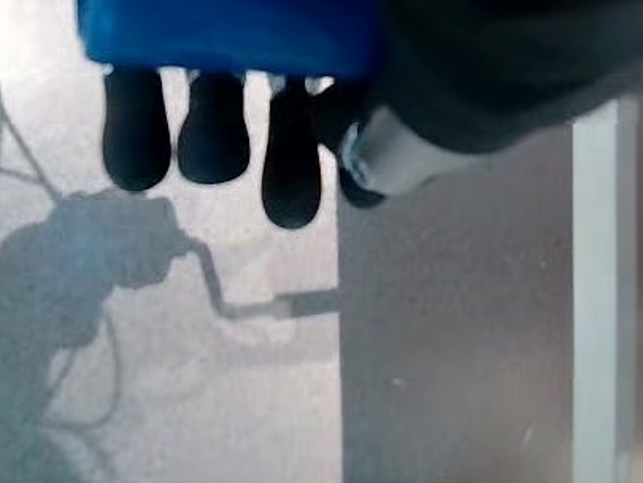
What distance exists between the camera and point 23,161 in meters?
0.330

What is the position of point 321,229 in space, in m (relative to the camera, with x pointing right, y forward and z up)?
(-0.001, 0.476, 0.012)

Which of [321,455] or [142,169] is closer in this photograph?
[142,169]

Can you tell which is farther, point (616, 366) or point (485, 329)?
point (485, 329)

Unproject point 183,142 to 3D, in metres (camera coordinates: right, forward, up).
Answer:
(-0.036, 0.125, 0.026)

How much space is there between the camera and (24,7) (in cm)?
32.2

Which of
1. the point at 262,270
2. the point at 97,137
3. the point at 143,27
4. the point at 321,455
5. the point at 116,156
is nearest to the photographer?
the point at 143,27

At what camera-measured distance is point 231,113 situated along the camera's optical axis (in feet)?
0.414

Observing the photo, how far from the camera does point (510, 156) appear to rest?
0.610 metres

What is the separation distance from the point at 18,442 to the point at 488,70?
1.323ft

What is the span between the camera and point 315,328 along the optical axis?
48.2 cm

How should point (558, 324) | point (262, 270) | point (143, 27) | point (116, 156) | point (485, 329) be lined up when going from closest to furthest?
1. point (143, 27)
2. point (116, 156)
3. point (262, 270)
4. point (485, 329)
5. point (558, 324)

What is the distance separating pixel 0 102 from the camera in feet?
1.047

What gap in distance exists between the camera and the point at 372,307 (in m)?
0.513

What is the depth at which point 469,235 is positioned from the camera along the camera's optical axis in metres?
0.579

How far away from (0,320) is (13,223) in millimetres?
68

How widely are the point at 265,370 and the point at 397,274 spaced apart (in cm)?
16.9

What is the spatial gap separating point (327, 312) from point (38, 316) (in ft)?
0.829

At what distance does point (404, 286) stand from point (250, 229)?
18.6 centimetres

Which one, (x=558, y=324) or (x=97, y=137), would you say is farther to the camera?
(x=558, y=324)

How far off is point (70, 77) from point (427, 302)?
1.327 feet

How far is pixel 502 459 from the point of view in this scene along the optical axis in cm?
62.8

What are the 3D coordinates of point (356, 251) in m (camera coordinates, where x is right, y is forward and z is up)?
(0.033, 0.497, -0.010)
